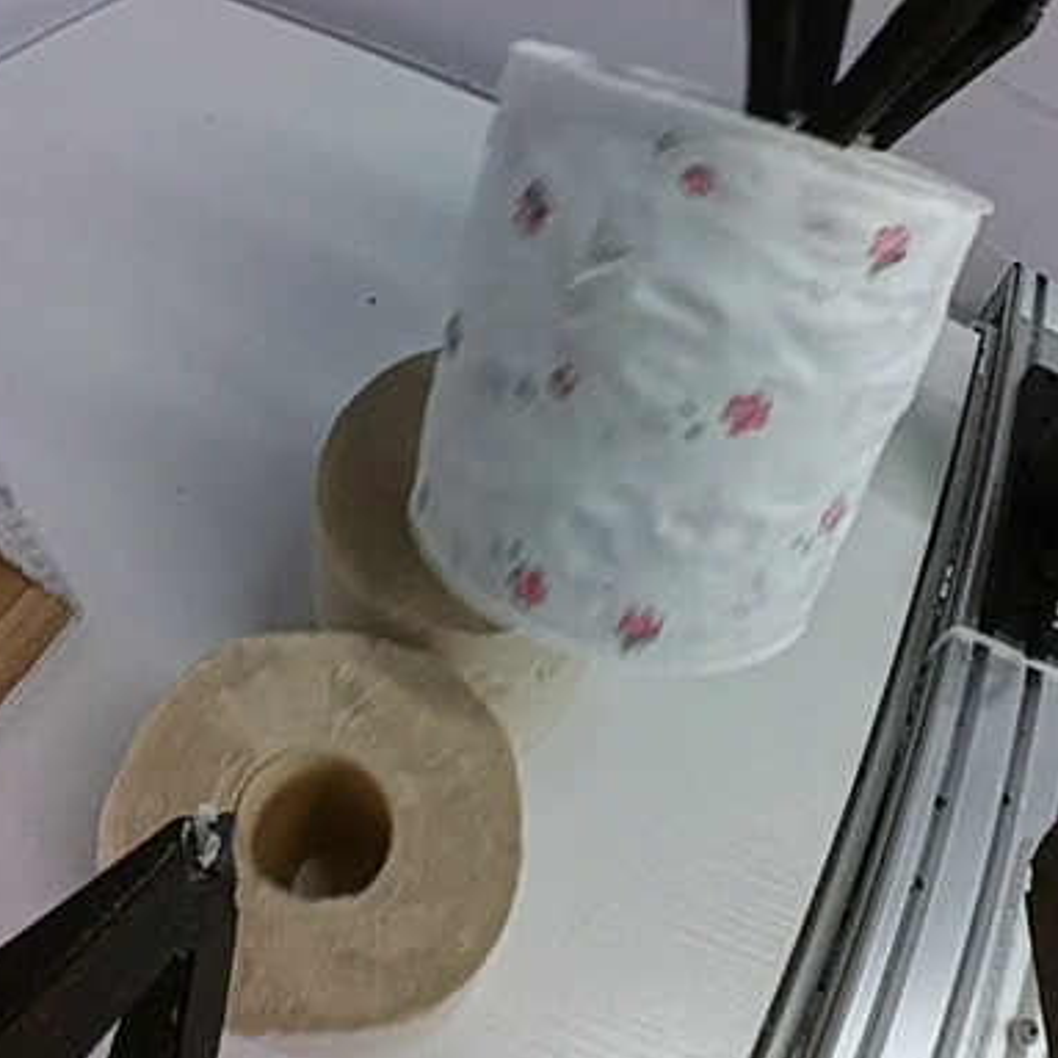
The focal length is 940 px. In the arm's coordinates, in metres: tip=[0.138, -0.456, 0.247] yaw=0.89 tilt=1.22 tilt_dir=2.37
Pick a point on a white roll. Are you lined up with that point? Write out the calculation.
White roll: at (703, 294)
Going straight down, the gripper lands at: (460, 1046)
Error right in the image ~ 0.013 m
Error up in the image ~ 0.106 m
Image right, in the arm's axes = (cos(yaw), sin(yaw)) = (cos(0.89), sin(0.89)) = (0.629, 0.777)
Image up, in the arm's axes = (-sin(yaw), cos(yaw)) = (-0.777, 0.629)
Move = error right * image right + error up * image up = 0.013 * (0.629, 0.777) + 0.106 * (-0.777, 0.629) = (-0.074, 0.077) m
Goal = tip + move = (0.138, -0.456) + (-0.074, 0.077) = (0.064, -0.379) m
Distance to move = sqrt((-0.074)**2 + 0.077**2) = 0.107 m
Lined up (within 0.02 m)? 0.107 >= 0.02, so no
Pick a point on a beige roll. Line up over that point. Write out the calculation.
Beige roll: at (366, 769)
Going straight down, the gripper lands at: (460, 1046)
Error right in the image ~ -0.038 m
Error up in the image ~ 0.061 m
Image right, in the arm's axes = (cos(yaw), sin(yaw)) = (cos(0.89), sin(0.89)) = (0.629, 0.777)
Image up, in the arm's axes = (-sin(yaw), cos(yaw)) = (-0.777, 0.629)
Move = error right * image right + error up * image up = -0.038 * (0.629, 0.777) + 0.061 * (-0.777, 0.629) = (-0.071, 0.009) m
Goal = tip + move = (0.138, -0.456) + (-0.071, 0.009) = (0.067, -0.447) m
Distance to move = sqrt((-0.071)**2 + 0.009**2) = 0.072 m
Lined up before the move (within 0.02 m)? 0.072 >= 0.02, so no
